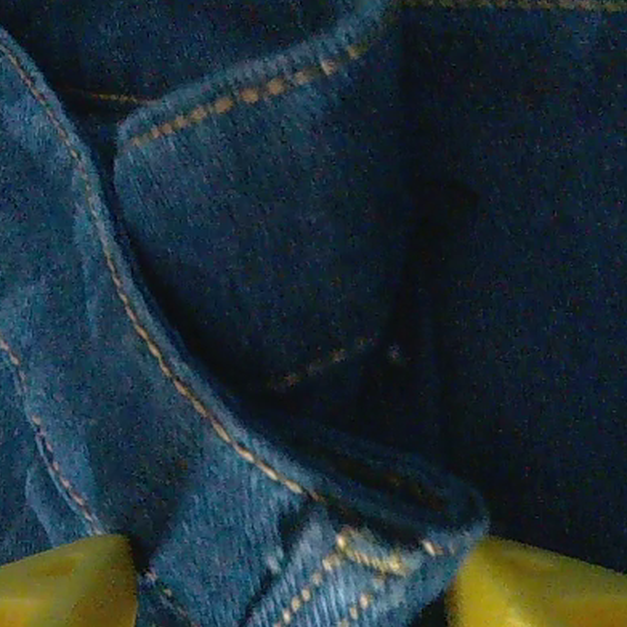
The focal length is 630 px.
What side-to-side motion aligns the claw with the waistband near <246, 470> in centimeters?
Answer: left by 0.6 cm
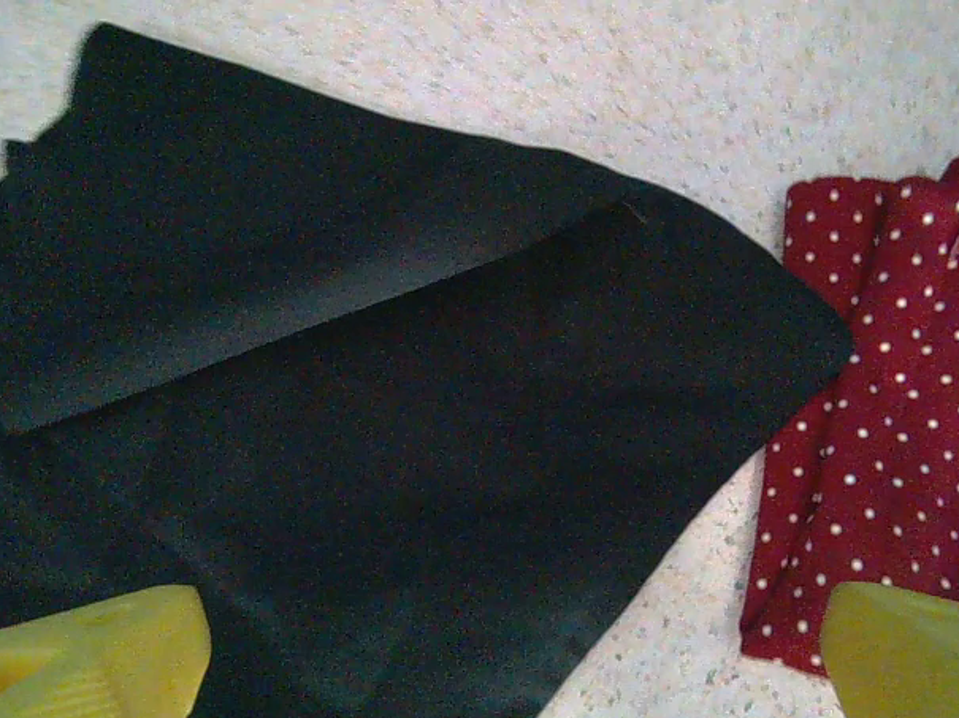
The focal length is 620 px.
What side-to-side motion aligns the claw with the folded red white-dotted skirt near <897, 460>?
[A] left by 13.5 cm [B] right by 13.5 cm
Answer: B
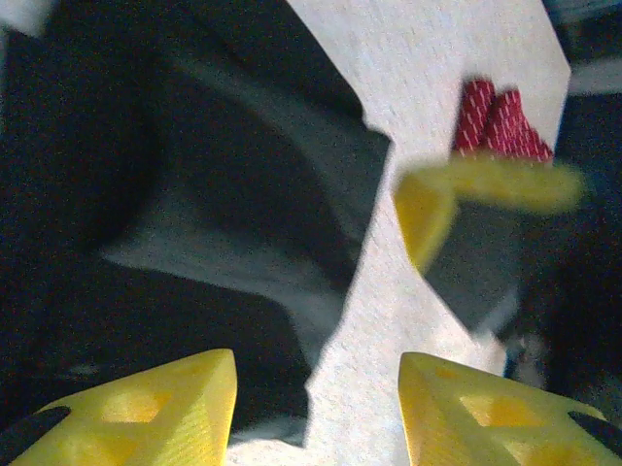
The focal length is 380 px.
What side-to-side motion aligns the claw with the red skirt near <496, 116>?
[A] right by 18.6 cm [B] left by 18.6 cm
Answer: A
